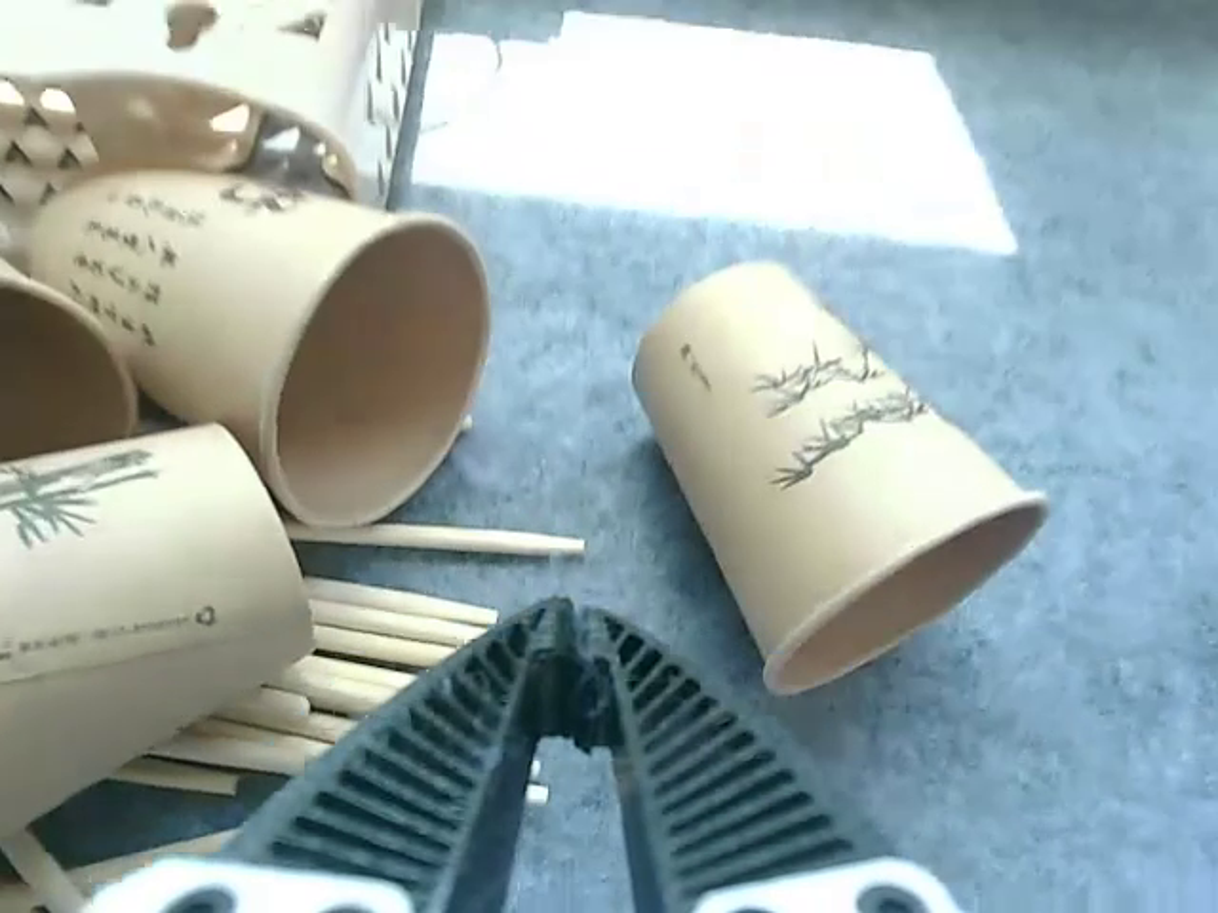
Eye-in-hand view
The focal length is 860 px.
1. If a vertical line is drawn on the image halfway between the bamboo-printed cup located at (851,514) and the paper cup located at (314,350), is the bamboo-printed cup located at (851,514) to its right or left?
Right.
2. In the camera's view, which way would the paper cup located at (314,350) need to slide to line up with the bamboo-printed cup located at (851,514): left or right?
Right.
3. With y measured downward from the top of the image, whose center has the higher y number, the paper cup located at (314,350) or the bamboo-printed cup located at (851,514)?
The bamboo-printed cup.
